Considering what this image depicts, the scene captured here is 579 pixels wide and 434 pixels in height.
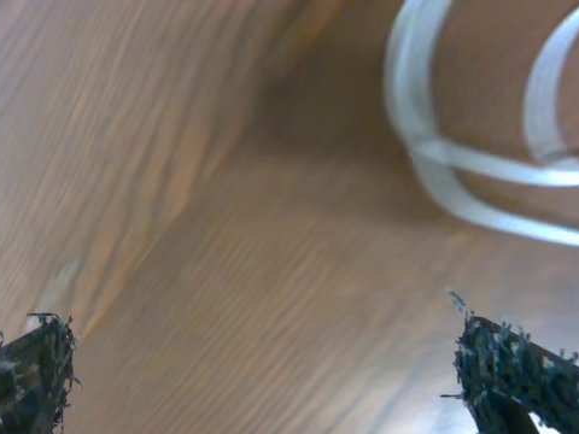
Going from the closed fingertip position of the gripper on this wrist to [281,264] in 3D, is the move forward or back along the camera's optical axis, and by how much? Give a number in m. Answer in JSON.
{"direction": "forward", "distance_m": 0.118}

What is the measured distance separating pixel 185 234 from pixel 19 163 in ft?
0.575

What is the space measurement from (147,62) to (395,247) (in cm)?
19.4

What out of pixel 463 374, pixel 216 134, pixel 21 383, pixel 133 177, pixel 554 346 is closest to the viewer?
pixel 21 383

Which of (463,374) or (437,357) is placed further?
(437,357)

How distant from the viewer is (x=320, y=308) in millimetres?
204

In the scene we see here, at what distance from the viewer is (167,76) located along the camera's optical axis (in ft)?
0.801

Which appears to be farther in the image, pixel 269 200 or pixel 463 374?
pixel 269 200

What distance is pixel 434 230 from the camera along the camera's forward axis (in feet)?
0.608

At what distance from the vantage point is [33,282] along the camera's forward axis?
289 mm

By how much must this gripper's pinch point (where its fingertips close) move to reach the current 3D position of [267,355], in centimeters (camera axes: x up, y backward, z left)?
(-4.1, -12.0, 0.4)

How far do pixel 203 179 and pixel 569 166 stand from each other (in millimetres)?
177

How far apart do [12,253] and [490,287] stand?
1.100ft

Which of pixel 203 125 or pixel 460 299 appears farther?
pixel 203 125

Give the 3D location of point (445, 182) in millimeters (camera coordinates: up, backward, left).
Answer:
(16, -184, -70)

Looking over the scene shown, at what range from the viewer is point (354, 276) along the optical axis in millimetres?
198

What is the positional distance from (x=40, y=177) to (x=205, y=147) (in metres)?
0.155

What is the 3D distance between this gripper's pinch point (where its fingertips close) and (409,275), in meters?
0.114

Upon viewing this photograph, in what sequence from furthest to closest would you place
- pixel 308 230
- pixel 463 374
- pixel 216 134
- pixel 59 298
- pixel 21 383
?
pixel 59 298, pixel 216 134, pixel 308 230, pixel 463 374, pixel 21 383

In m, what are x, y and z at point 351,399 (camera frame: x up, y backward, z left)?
(-0.091, -0.197, -0.030)

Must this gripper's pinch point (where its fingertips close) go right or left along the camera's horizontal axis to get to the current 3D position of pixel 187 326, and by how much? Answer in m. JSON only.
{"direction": "left", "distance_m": 0.053}

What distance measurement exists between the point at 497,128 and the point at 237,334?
0.166m

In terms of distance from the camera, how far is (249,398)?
21.8 centimetres

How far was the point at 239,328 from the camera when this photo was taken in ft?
0.725

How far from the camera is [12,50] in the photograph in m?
0.305

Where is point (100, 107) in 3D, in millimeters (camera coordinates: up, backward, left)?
(78, -266, 134)

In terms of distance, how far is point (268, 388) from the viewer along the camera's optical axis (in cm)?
21.4
